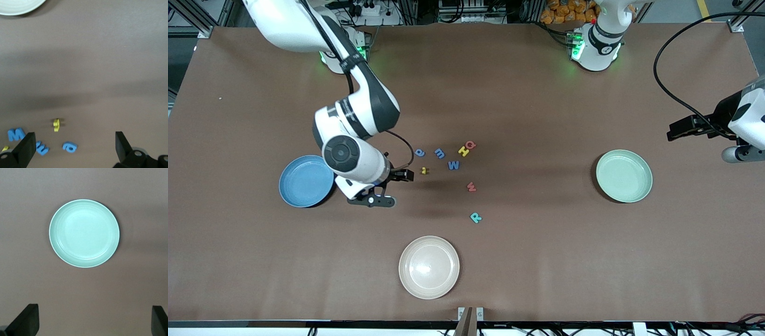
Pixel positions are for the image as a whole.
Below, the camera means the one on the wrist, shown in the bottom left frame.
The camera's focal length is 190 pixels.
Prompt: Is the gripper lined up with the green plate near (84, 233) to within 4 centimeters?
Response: No

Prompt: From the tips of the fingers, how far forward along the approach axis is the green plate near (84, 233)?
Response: Approximately 0.404 meters

